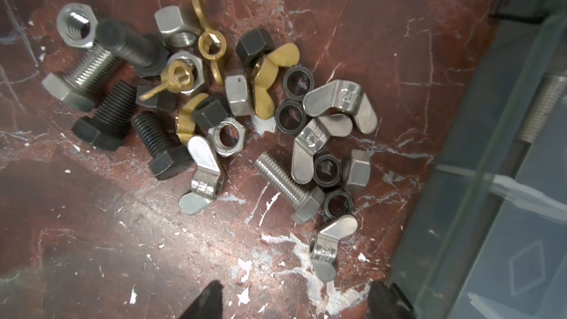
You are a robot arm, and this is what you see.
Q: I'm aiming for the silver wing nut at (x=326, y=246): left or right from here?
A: right
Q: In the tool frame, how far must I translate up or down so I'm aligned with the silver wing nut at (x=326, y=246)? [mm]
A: down 26 millimetres
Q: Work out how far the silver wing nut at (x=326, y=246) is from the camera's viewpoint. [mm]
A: 150 millimetres
